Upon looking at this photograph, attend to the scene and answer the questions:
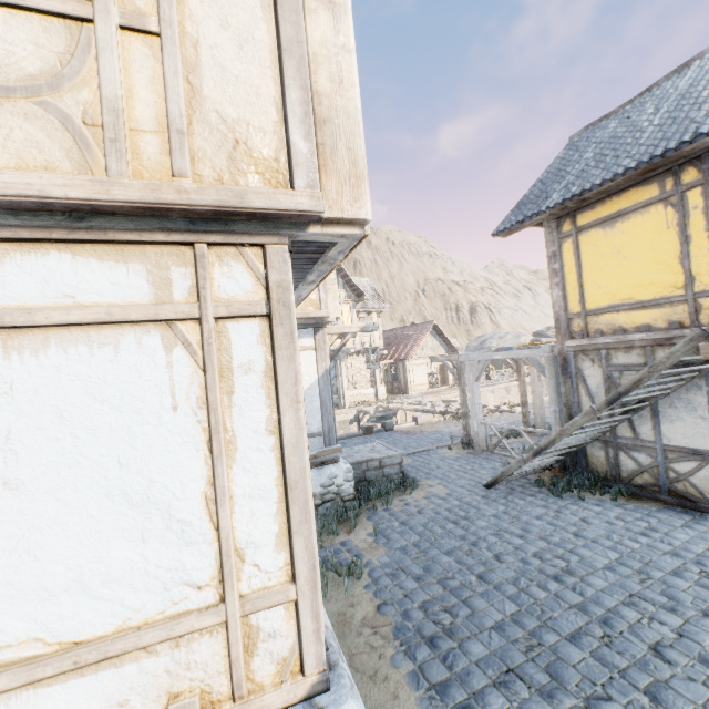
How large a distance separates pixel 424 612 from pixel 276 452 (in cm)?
344

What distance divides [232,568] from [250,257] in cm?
191

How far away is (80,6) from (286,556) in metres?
3.29

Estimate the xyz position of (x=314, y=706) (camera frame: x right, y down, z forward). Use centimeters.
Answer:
(-25, 214, 216)

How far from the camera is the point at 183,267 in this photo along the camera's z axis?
7.06ft

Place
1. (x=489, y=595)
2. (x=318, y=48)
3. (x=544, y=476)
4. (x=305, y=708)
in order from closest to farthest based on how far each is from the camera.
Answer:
1. (x=305, y=708)
2. (x=318, y=48)
3. (x=489, y=595)
4. (x=544, y=476)

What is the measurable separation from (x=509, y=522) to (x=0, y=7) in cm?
788

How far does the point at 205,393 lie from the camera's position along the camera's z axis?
215 cm

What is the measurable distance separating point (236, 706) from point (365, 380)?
82.9 ft

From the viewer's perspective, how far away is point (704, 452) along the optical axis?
19.2ft

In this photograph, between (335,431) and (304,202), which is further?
(335,431)

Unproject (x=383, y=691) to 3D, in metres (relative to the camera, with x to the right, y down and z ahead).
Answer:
(0.27, 3.13, 3.29)

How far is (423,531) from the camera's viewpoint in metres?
6.23

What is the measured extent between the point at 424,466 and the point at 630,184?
773 centimetres

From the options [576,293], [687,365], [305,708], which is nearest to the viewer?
[305,708]

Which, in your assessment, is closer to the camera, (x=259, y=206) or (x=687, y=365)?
(x=259, y=206)

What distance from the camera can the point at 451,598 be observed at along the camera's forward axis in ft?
14.6

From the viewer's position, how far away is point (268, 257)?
2283 millimetres

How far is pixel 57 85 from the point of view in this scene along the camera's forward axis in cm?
182

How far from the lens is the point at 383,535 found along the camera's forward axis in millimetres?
6207

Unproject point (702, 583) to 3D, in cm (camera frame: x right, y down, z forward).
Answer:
(422, 277, 429)

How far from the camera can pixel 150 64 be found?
197 cm

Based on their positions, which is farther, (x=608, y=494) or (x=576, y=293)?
(x=576, y=293)
